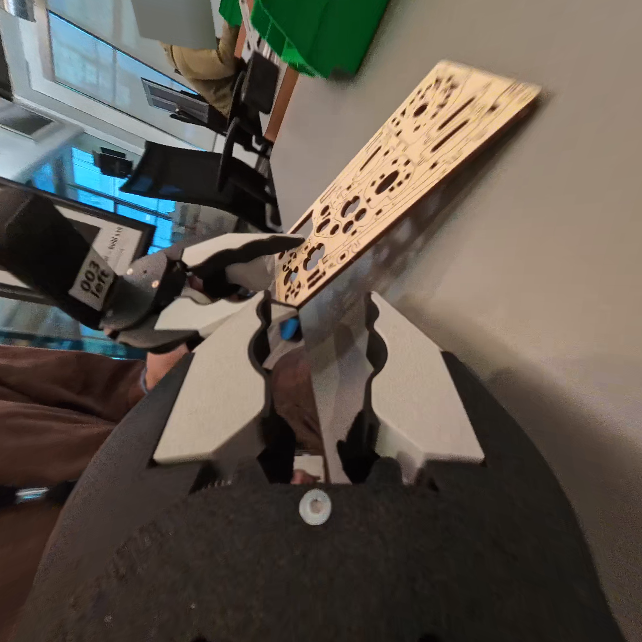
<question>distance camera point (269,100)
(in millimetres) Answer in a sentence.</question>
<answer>Measured from the camera, point (269,100) is 569 millimetres away.</answer>
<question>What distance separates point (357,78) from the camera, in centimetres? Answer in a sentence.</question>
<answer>The range from the camera to point (357,78) is 27.2 centimetres.</answer>
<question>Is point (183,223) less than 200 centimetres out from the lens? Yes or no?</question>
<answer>No</answer>
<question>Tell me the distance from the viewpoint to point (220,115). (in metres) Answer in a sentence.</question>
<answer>Point (220,115) sits 1.648 metres from the camera.</answer>
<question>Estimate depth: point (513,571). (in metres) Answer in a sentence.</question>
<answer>Point (513,571) appears at a camera distance of 0.042 metres.</answer>
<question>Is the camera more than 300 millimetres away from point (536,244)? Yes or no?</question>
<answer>No</answer>
